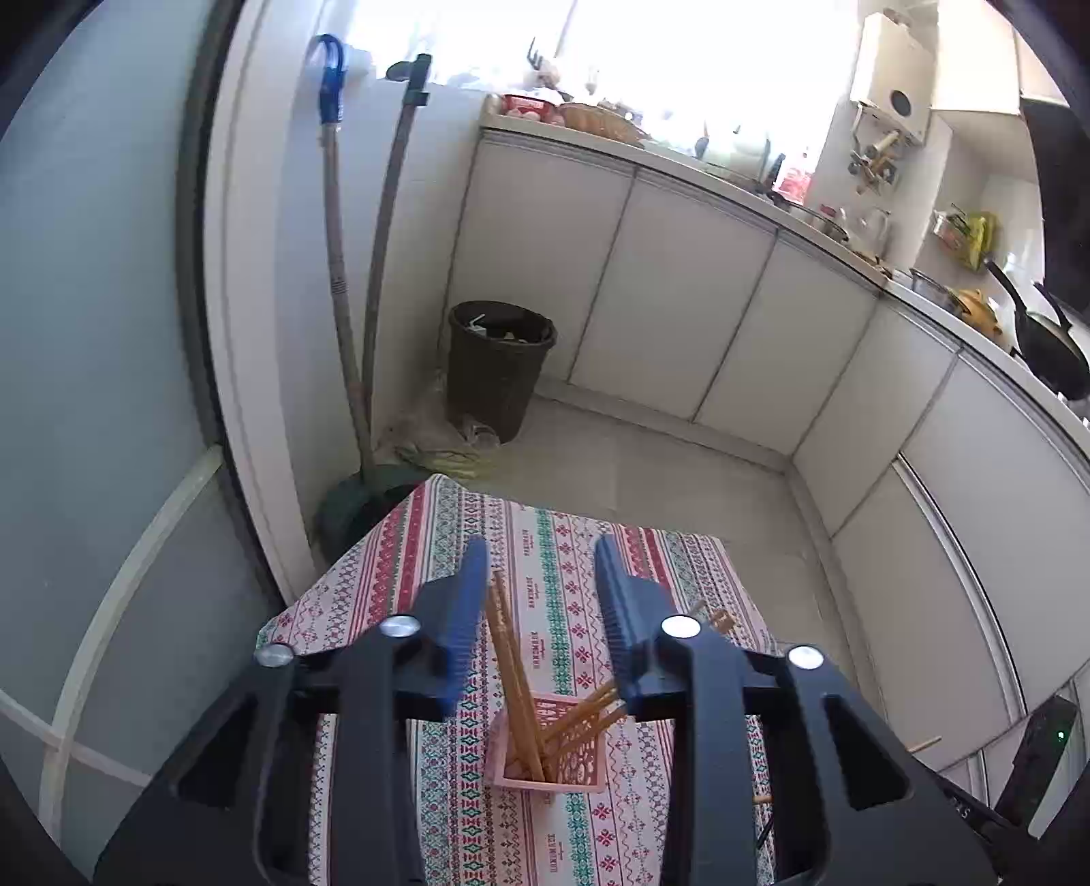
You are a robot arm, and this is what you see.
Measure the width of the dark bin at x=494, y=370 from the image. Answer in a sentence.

The real-world width of the dark bin at x=494, y=370 is close to 0.214 m.

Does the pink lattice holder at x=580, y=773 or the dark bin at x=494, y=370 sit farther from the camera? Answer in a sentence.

When the pink lattice holder at x=580, y=773 and the dark bin at x=494, y=370 are compared by camera distance, the farther is the dark bin.

